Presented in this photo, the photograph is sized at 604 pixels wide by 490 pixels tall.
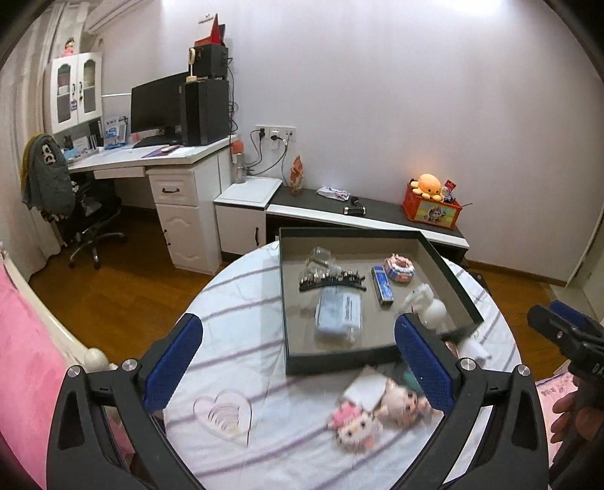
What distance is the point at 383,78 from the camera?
0.954 metres

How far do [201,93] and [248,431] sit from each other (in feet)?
4.121

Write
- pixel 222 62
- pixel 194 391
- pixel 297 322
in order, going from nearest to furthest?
pixel 194 391, pixel 297 322, pixel 222 62

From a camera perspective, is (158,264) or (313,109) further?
(158,264)

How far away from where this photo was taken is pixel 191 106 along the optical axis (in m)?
0.917

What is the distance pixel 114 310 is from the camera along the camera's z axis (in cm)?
100.2

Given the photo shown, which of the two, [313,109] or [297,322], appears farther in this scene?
[313,109]

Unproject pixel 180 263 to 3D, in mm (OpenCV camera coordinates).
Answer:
(-712, 95, 1299)

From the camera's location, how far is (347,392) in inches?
8.03

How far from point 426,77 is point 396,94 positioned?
23.4cm

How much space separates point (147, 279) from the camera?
1.230 metres

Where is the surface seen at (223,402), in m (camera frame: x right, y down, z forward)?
(-0.078, 0.165, 0.199)

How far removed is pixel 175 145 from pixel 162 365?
133.7 cm

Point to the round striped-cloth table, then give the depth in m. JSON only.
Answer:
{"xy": [234, 362], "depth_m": 0.241}

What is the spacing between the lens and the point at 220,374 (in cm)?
22.6

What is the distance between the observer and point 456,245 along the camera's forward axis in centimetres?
104.9

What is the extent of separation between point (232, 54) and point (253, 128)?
1.708 feet

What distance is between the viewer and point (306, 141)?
49.83 inches
